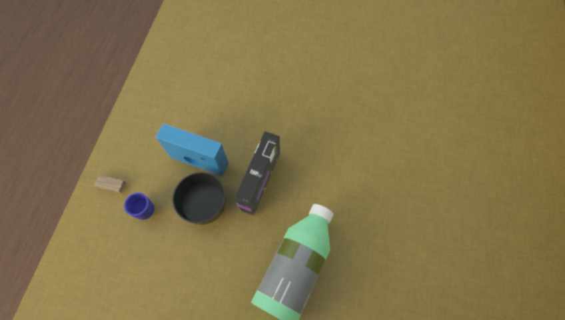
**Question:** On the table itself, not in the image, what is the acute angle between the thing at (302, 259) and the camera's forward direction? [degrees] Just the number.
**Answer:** 27

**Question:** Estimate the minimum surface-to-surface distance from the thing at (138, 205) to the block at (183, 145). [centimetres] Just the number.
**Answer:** 6.9

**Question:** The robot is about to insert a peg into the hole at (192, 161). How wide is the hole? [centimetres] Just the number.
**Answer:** 2.6

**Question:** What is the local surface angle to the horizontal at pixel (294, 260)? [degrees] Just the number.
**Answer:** 8

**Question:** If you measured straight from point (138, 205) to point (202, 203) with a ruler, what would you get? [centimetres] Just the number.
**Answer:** 9.0

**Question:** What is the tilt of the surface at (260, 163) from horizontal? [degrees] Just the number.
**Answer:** 0

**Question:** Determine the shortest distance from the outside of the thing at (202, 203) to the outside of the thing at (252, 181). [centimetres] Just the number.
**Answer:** 1.7

